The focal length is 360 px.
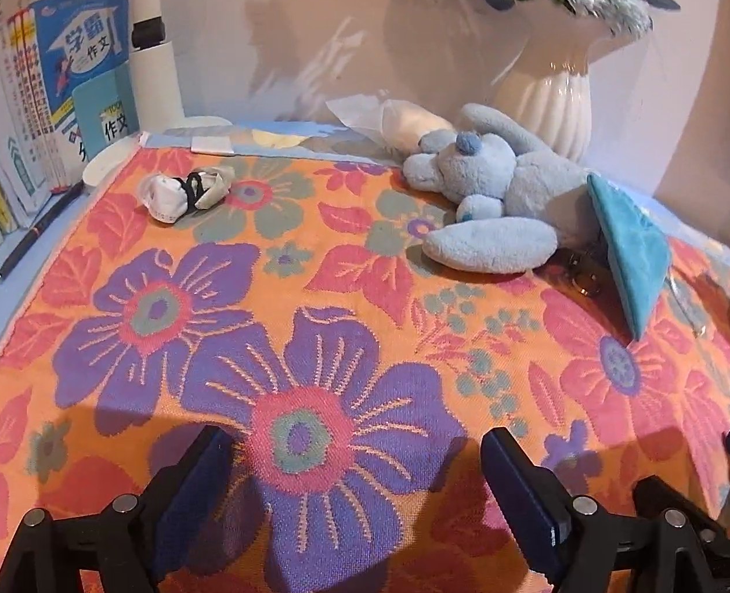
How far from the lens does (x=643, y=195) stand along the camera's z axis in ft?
1.166

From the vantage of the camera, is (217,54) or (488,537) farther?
(217,54)

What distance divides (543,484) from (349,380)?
81 millimetres

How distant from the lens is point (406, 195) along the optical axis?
232 mm

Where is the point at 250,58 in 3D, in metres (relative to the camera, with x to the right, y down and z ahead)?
(-0.117, -0.259, 0.306)

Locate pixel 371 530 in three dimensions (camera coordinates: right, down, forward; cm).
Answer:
(0.3, 7.4, 9.6)

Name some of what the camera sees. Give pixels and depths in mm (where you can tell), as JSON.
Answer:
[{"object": "black band", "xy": [190, 195]}, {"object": "pen", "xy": [36, 231]}, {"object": "light blue plush toy", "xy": [496, 196], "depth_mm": 201}, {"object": "flowered cloth", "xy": [297, 353], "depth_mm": 141}]

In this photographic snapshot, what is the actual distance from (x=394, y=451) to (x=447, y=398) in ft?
0.102

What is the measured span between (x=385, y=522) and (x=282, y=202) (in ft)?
0.611

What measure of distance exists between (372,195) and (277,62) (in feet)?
0.734

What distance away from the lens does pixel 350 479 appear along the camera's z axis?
10.8cm

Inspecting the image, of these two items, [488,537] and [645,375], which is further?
[645,375]

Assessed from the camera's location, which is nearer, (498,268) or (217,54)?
(498,268)

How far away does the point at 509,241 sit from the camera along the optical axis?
174 millimetres

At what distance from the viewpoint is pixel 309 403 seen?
0.126 m

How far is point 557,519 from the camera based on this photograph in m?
0.061

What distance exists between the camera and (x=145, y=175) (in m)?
0.219

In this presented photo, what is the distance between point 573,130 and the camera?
22.9cm
